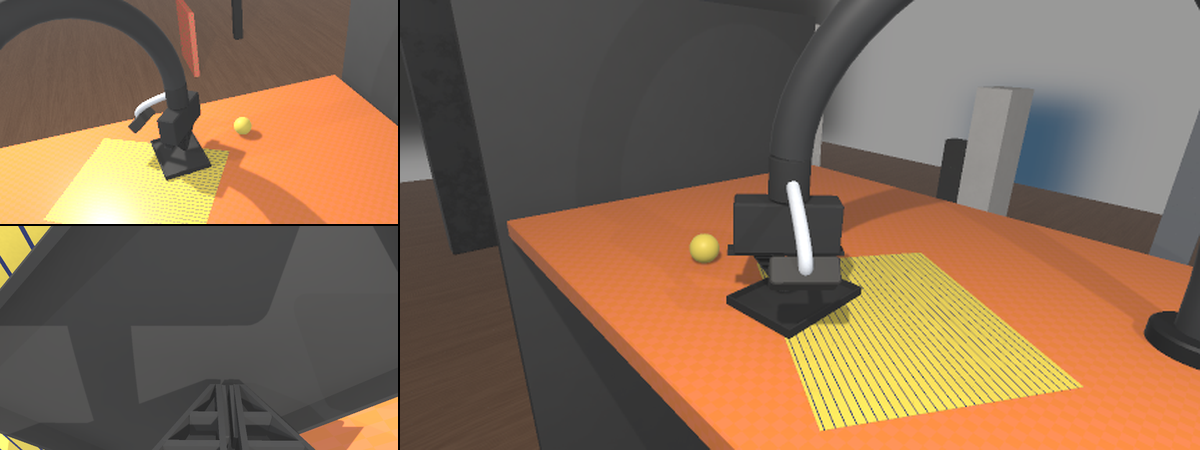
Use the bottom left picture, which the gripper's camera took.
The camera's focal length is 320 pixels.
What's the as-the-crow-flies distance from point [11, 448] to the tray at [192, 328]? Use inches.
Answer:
roughly 4.4 inches
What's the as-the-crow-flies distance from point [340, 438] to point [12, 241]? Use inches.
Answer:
roughly 5.4 inches
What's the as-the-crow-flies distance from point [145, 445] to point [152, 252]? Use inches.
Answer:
roughly 3.5 inches
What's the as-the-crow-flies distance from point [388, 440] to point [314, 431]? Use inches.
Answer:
roughly 1.4 inches
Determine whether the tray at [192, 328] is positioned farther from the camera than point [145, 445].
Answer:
No
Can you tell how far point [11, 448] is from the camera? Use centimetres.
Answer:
That's 14.0 centimetres.
